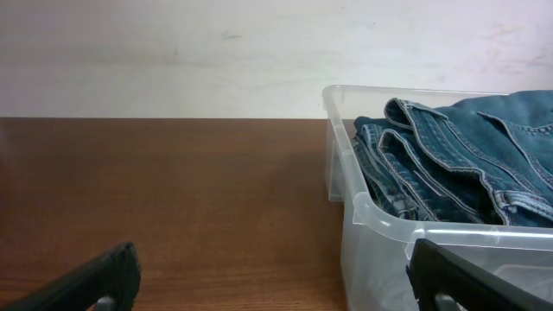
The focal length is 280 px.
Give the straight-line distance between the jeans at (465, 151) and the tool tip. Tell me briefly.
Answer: 26.7cm in a straight line.
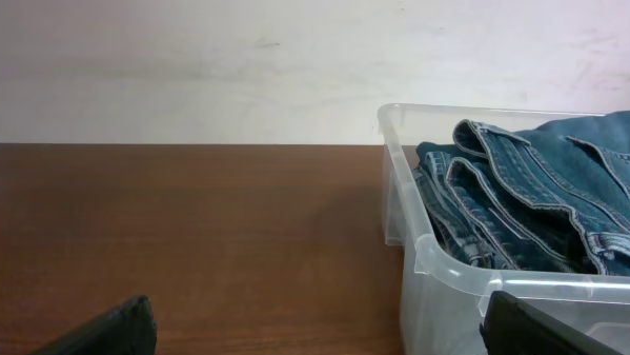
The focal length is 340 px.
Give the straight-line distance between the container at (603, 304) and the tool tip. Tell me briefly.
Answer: 15.9cm in a straight line.
